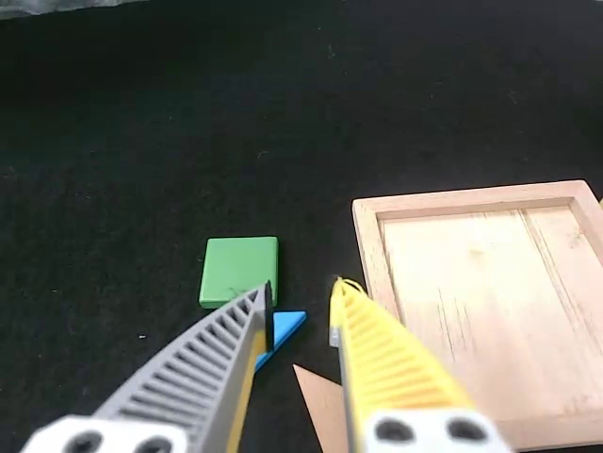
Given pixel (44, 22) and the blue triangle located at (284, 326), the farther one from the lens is pixel (44, 22).
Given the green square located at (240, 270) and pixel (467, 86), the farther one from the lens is pixel (467, 86).
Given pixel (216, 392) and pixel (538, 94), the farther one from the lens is pixel (538, 94).
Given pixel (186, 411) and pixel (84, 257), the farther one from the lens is pixel (84, 257).
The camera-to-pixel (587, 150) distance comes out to 24.1 centimeters.
